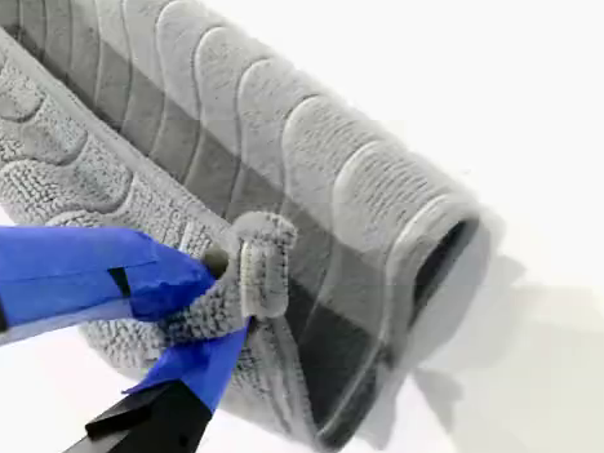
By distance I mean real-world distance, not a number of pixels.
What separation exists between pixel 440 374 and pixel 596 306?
0.156ft

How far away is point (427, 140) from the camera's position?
0.529ft

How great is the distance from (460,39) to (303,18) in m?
0.052

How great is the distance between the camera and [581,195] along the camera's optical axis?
0.455 feet

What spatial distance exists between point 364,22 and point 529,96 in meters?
0.053

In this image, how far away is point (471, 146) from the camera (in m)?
0.154

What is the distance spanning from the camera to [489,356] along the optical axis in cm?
15.8

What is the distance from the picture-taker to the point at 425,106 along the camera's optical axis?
0.527 feet

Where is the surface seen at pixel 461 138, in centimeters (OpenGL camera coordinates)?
(4.2, 2.3, -15.5)

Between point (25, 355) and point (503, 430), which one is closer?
point (503, 430)

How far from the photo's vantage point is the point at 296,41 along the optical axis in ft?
0.606

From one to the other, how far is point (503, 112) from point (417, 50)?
30 millimetres

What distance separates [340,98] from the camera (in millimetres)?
175

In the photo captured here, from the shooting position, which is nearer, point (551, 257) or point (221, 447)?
point (551, 257)

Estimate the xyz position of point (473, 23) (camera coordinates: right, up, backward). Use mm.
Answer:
(43, 51, -150)

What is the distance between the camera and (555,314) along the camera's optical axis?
0.478ft

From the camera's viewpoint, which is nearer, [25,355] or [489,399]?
[489,399]
